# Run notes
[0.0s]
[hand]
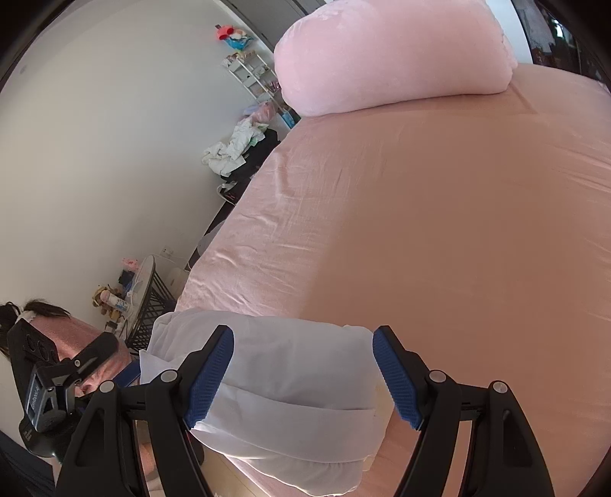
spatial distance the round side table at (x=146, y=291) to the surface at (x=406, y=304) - 110.2 centimetres.
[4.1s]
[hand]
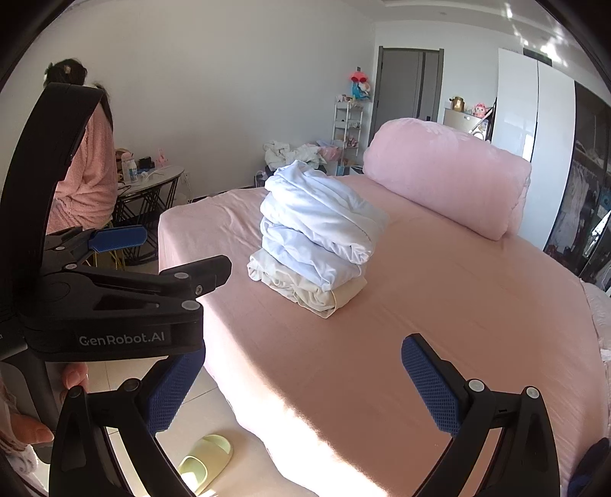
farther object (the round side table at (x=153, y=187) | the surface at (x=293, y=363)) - The round side table at (x=153, y=187).
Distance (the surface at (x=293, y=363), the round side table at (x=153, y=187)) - 113.1 centimetres.
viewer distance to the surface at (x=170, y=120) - 125.3 centimetres.
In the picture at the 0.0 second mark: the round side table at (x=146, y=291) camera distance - 93.4 centimetres.
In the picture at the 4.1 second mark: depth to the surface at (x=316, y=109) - 202.8 centimetres.
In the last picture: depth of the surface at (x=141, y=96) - 100.6 centimetres.
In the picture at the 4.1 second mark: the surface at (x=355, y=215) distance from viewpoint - 31.7 centimetres.
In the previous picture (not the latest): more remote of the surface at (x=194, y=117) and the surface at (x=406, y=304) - The surface at (x=194, y=117).
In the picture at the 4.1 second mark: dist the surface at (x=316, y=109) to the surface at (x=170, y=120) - 143.2 centimetres.
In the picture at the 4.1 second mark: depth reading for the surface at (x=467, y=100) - 142.0 centimetres.
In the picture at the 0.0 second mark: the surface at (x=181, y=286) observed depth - 136.2 centimetres.
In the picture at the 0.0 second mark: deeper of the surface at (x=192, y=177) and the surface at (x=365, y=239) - The surface at (x=192, y=177).
